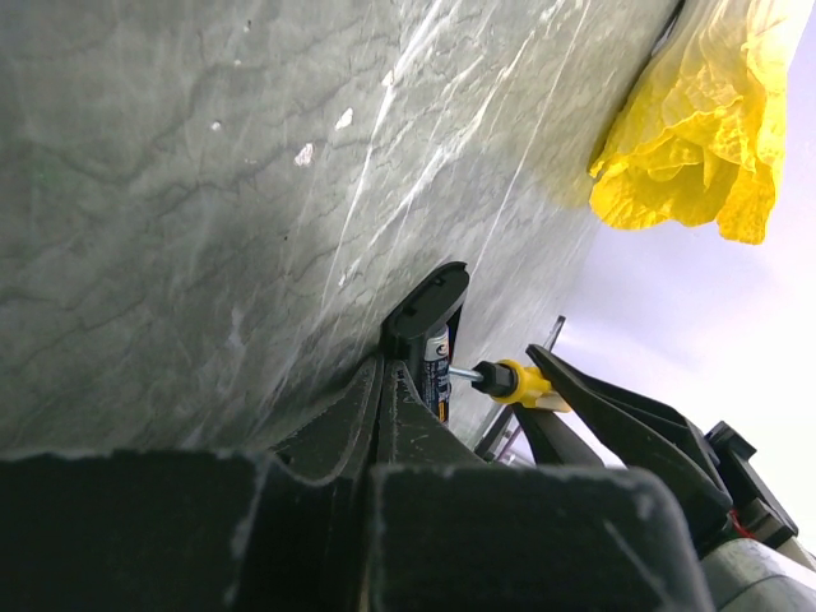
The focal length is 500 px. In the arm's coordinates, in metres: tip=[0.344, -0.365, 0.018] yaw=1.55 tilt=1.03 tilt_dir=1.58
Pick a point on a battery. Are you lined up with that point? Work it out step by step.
Battery: at (437, 349)
Spot straight below the gripper: (373, 361)
Gap right in the picture ~ 0.016 m
Gap up in the picture ~ -0.002 m
Picture right, in the arm's axes = (cos(yaw), sin(yaw)) = (cos(1.55), sin(1.55)) = (0.021, 1.000)
Picture up, in the arm's axes = (-sin(yaw), cos(yaw)) = (-1.000, 0.021)
Move = gap right * picture right + gap up * picture up = 0.016 * (0.021, 1.000) + (-0.002) * (-1.000, 0.021) = (0.002, 0.016) m
Goal = tip + move = (0.344, -0.365) + (0.002, 0.016) = (0.346, -0.349) m
Distance to move = sqrt(0.002**2 + 0.016**2) = 0.016 m
Lined up (within 0.02 m)? 0.016 < 0.02, so yes
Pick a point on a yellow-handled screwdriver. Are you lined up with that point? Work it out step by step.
Yellow-handled screwdriver: at (511, 383)
Spot straight below the gripper: (373, 361)
Gap right in the picture ~ 0.054 m
Gap up in the picture ~ -0.056 m
Picture right, in the arm's axes = (cos(yaw), sin(yaw)) = (cos(1.55), sin(1.55)) = (0.021, 1.000)
Picture up, in the arm's axes = (-sin(yaw), cos(yaw)) = (-1.000, 0.021)
Move = gap right * picture right + gap up * picture up = 0.054 * (0.021, 1.000) + (-0.056) * (-1.000, 0.021) = (0.057, 0.053) m
Goal = tip + move = (0.344, -0.365) + (0.057, 0.053) = (0.401, -0.312) m
Distance to move = sqrt(0.057**2 + 0.053**2) = 0.078 m
Lined up (within 0.02 m)? 0.078 >= 0.02, so no
